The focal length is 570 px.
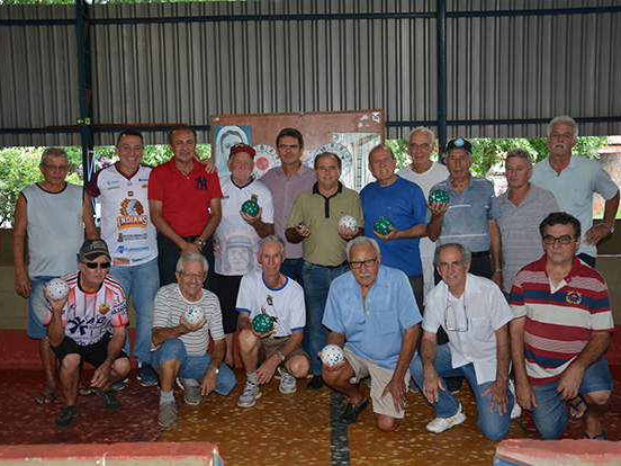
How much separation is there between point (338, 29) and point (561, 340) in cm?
930

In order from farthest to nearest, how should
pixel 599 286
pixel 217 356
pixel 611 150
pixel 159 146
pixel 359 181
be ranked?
pixel 611 150
pixel 159 146
pixel 359 181
pixel 217 356
pixel 599 286

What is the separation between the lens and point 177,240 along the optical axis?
533cm

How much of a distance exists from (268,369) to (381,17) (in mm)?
9030

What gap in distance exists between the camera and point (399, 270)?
15.6 feet

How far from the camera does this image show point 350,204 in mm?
5232

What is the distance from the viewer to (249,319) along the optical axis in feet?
16.7

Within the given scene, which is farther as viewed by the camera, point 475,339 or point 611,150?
point 611,150

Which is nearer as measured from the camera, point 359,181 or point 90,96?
point 359,181

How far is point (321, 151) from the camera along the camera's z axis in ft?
31.4

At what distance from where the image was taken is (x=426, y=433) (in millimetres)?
4394

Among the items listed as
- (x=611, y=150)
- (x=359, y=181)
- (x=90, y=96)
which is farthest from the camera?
(x=611, y=150)

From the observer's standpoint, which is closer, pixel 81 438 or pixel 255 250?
pixel 81 438

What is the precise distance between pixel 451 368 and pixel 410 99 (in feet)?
27.6

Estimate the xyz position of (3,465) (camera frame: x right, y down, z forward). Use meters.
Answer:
(-1.15, 0.87, 2.15)

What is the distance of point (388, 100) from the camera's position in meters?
12.0

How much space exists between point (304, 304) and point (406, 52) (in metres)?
8.32

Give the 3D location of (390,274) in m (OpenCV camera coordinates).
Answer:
(0.63, 0.32, 4.54)

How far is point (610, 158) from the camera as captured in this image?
26.7 meters

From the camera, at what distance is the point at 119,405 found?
503cm

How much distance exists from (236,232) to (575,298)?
2.99 meters

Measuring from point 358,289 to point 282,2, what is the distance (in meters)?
8.96

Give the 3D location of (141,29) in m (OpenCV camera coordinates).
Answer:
(-3.52, -4.22, 11.92)
